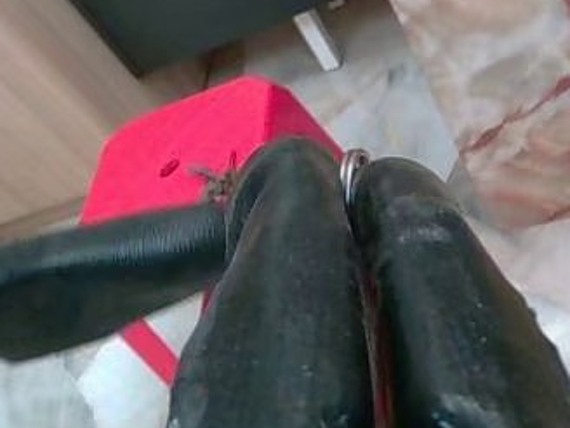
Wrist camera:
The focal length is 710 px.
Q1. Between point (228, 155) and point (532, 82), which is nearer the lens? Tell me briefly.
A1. Between point (532, 82) and point (228, 155), the lens is nearest to point (532, 82).

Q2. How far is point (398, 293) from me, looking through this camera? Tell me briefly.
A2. Relative to the camera, point (398, 293) sits at a depth of 66 mm.

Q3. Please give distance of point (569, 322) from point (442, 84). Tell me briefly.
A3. Straight-line distance, point (569, 322) to point (442, 84): 461 mm.

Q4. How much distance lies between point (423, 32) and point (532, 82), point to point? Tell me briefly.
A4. distance from point (423, 32) to point (532, 82) is roughly 115 mm

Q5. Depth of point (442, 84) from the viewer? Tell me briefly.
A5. From where the picture was taken, point (442, 84) is about 650 mm away.

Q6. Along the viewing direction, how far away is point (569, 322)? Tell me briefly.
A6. In camera coordinates, point (569, 322) has a depth of 940 mm.

